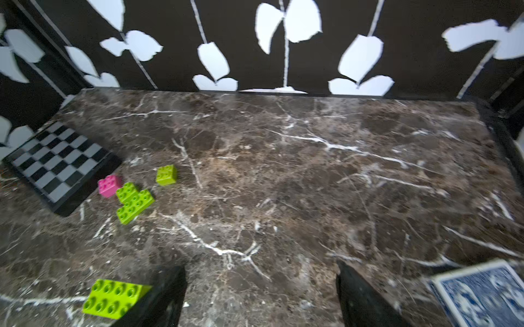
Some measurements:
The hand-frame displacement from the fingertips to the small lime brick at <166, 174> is 19 cm left, 9 cm down and 26 cm forward.
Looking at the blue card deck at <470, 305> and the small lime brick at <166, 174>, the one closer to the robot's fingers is the blue card deck.
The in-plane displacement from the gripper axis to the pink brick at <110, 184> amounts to 30 cm left and 10 cm down.
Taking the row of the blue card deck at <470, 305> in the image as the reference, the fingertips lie above it.
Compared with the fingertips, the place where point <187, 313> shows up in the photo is lower.
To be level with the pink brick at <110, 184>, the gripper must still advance 25 cm.
